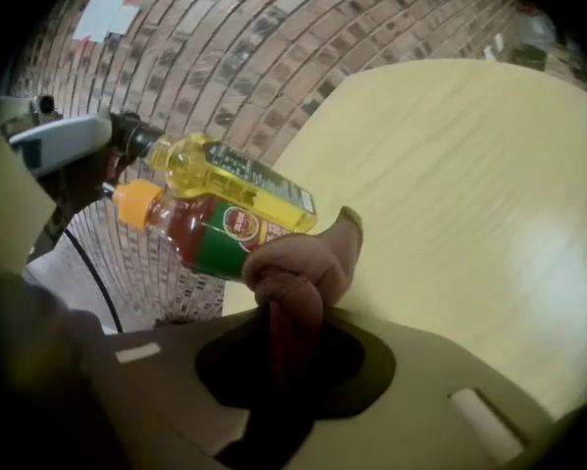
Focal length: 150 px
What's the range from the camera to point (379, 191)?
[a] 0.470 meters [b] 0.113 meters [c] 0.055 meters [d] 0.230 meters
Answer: b
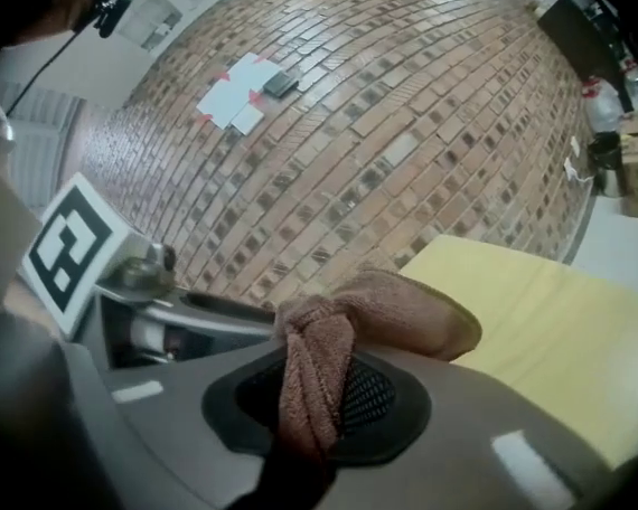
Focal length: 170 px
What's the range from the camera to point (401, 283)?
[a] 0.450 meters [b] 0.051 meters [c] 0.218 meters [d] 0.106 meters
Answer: d
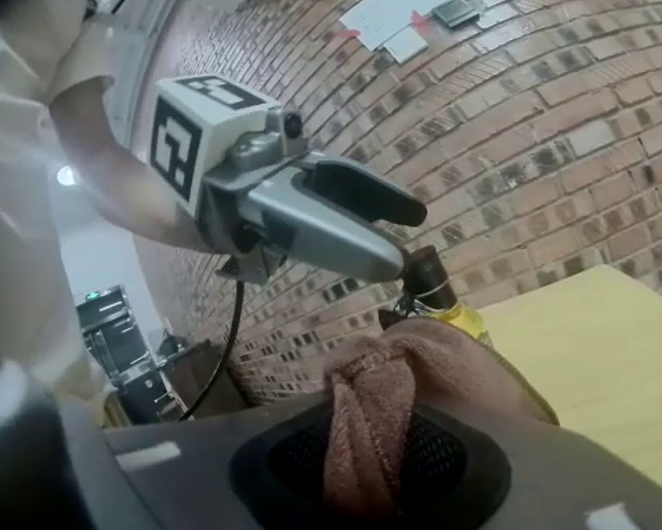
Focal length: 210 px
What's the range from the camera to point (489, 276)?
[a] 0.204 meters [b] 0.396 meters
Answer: b
